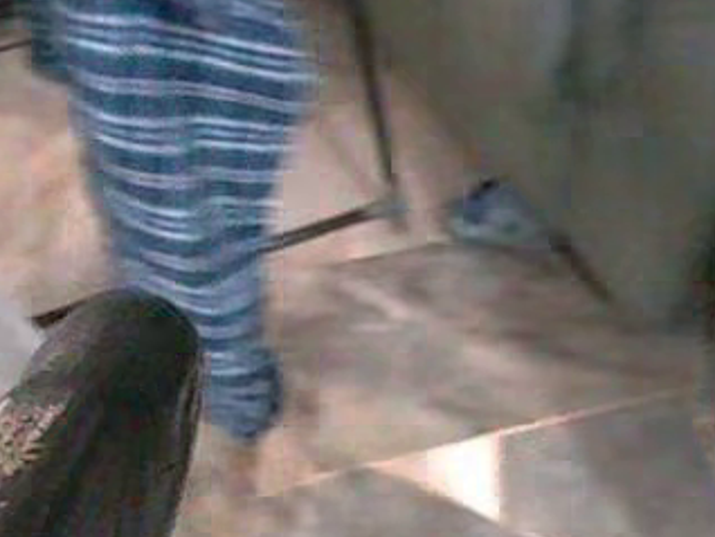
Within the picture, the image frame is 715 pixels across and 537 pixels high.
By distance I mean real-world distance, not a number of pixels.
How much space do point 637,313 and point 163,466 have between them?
91.2cm

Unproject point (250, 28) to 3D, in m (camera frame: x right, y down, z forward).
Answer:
(-0.059, -0.134, 0.520)

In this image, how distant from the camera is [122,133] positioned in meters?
0.54

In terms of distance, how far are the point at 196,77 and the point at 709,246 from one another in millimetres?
514

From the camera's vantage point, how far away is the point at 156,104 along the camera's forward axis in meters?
0.53

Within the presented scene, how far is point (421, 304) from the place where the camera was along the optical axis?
1.08 meters

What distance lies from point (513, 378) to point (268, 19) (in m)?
0.57

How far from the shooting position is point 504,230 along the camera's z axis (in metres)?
1.09

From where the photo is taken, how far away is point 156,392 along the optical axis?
3.32 inches

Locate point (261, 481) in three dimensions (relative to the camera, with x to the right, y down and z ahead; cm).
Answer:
(-9.6, 21.7, 92.4)

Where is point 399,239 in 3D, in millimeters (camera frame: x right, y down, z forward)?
(54, -37, 1167)

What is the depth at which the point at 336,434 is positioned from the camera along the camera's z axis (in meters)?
0.95

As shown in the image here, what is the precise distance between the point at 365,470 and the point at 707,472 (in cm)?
34.2

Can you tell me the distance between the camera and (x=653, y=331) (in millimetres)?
969

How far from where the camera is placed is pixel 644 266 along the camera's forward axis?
0.89 metres

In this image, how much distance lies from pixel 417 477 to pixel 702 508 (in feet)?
0.92

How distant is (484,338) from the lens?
3.365ft
